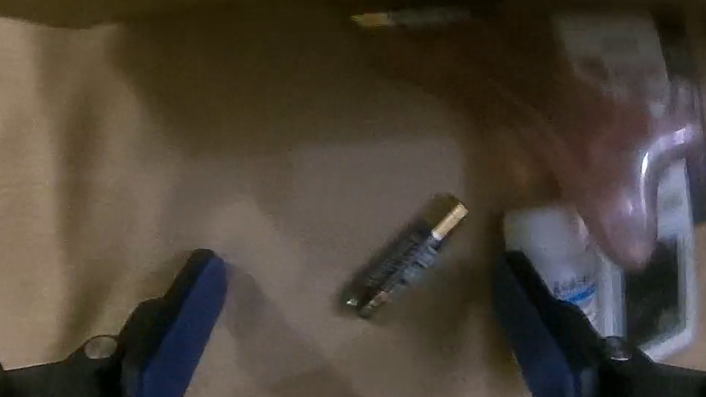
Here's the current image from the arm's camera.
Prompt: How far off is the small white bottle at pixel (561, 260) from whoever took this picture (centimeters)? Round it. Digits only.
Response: 11

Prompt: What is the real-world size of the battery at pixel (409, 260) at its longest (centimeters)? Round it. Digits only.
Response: 4

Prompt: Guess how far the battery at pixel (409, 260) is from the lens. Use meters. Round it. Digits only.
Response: 0.12

